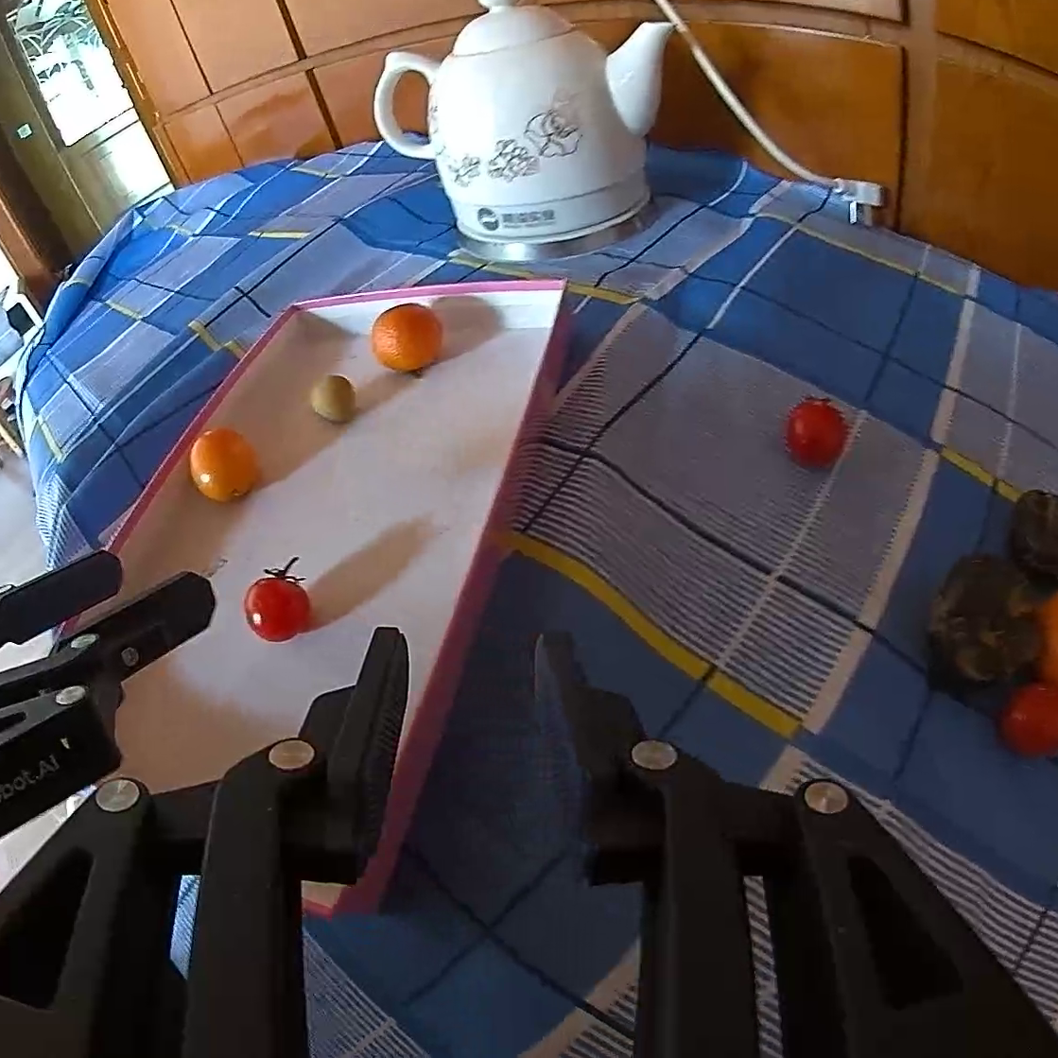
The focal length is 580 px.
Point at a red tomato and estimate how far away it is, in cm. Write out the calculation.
Position in the image: (275, 607)
Edges: (264, 573), (288, 639)
Size in pixels = √((288 - 264)² + (639 - 573)²) = 70 px
Physical size ≈ 2.7 cm
Depth = focal length · physical size / size in pixels = 580 · 2.7 / 70 = 22.4 cm
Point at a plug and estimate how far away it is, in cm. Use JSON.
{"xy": [859, 192], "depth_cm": 31.7}
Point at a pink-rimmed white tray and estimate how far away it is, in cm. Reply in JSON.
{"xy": [520, 426], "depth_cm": 22.7}
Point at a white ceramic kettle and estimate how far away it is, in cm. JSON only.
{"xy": [538, 132], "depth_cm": 30.7}
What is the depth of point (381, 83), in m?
0.364
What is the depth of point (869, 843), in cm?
4.8
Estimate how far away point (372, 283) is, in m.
0.416
